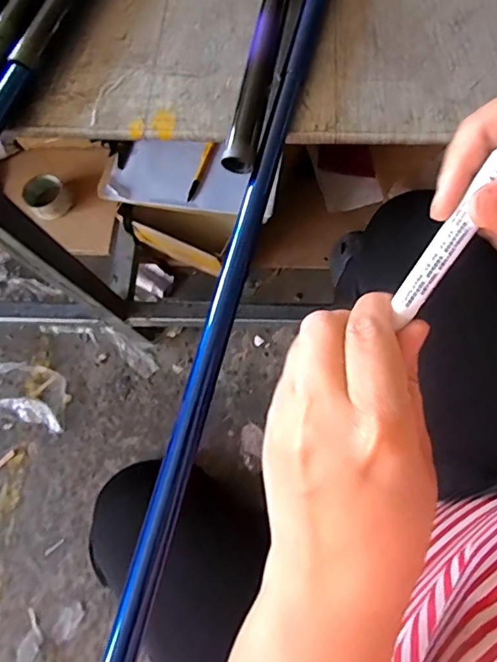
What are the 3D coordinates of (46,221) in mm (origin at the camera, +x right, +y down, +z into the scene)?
(-401, -230, 1065)

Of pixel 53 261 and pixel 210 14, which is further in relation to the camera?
pixel 53 261

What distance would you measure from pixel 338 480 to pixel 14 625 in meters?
1.049

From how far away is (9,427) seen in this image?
1.133 metres

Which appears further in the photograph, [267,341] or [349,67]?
[267,341]

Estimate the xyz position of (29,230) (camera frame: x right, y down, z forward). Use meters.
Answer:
(-0.262, -0.128, 0.648)

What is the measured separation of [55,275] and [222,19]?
46.6cm

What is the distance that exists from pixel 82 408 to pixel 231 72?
91.9cm

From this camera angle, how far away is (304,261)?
997 mm

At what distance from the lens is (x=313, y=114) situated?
0.312 meters

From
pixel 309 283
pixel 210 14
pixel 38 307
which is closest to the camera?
pixel 210 14

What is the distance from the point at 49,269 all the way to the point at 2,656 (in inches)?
28.05

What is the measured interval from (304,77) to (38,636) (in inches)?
40.89

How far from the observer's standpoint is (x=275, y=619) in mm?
215

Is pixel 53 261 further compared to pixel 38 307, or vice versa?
pixel 38 307

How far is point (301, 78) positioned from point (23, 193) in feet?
2.873

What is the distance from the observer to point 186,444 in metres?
0.268

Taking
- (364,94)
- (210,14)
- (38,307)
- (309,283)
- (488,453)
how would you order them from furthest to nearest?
(309,283) > (38,307) > (488,453) > (210,14) > (364,94)

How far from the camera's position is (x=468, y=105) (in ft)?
0.985

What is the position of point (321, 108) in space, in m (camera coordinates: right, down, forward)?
(0.048, -0.149, 0.312)

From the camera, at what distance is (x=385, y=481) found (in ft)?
0.593

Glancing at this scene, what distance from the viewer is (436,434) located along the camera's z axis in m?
0.443

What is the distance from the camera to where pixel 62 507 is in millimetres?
1081
